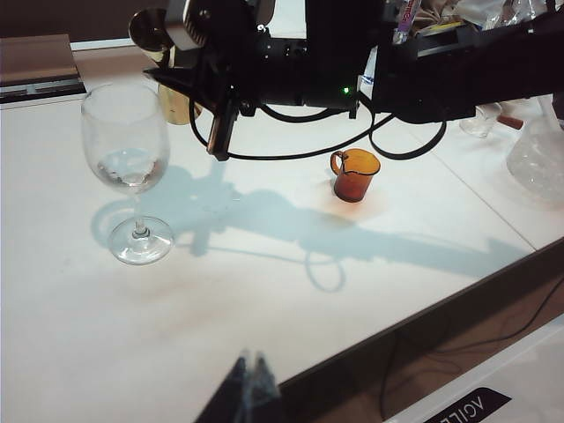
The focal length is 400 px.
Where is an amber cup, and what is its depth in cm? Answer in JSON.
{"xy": [357, 169], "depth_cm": 57.6}
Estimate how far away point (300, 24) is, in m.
0.999
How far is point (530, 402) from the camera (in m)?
0.423
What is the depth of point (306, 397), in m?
1.055
